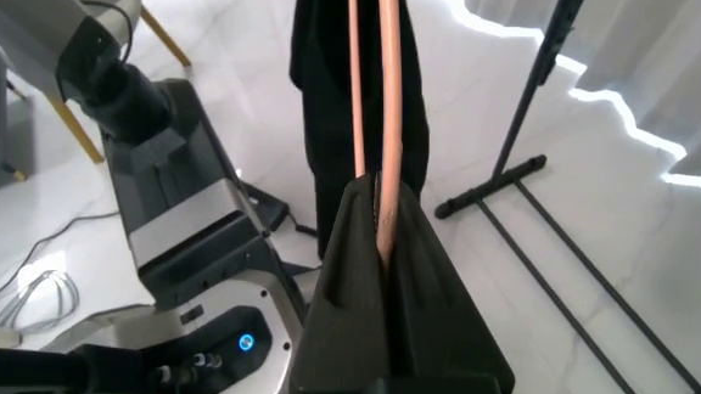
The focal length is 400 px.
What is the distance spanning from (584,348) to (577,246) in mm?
284

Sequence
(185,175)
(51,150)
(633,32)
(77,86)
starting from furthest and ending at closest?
(51,150)
(633,32)
(185,175)
(77,86)

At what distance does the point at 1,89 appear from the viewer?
151.0cm

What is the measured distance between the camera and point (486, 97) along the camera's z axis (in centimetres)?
143.1

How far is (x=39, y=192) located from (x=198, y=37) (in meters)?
0.921

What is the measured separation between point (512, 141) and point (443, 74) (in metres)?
0.580

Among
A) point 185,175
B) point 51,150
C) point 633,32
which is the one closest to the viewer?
point 185,175

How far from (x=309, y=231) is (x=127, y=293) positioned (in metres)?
0.591

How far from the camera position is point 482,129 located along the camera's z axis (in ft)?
4.516

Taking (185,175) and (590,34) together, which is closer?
(185,175)

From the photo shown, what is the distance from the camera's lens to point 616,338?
3.387 ft

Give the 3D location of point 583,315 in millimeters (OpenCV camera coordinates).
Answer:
(629, 320, 1070)

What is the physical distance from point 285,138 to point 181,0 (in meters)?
1.099

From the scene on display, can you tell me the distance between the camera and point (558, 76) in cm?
141.8

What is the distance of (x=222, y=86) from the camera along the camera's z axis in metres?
1.594

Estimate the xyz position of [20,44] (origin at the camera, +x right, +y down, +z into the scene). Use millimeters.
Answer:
(-299, -138, 345)

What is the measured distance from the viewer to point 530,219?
121.5 centimetres

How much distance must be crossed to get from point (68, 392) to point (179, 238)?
8.03 inches

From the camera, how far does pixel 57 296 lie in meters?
1.222

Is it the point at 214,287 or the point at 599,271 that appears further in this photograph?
the point at 599,271

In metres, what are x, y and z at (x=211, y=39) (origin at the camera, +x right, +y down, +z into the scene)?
(-0.625, -0.707, 1.743)

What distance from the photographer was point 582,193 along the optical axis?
1222 millimetres
